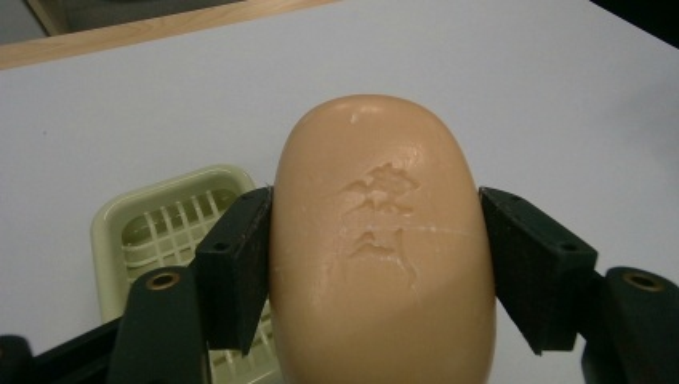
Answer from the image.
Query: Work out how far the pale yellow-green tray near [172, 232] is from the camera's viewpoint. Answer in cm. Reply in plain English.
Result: Around 19.5cm.
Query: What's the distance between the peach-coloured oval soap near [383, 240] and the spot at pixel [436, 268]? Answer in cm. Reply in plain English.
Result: Somewhere around 1.3cm.
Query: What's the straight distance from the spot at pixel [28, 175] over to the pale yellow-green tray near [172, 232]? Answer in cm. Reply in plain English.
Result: Looks like 12.1cm.
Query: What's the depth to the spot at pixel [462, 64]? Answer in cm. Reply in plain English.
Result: Maybe 33.5cm.
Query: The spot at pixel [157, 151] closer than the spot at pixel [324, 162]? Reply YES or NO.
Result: NO.
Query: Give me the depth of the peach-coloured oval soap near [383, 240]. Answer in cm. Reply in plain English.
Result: Depth: 7.7cm.
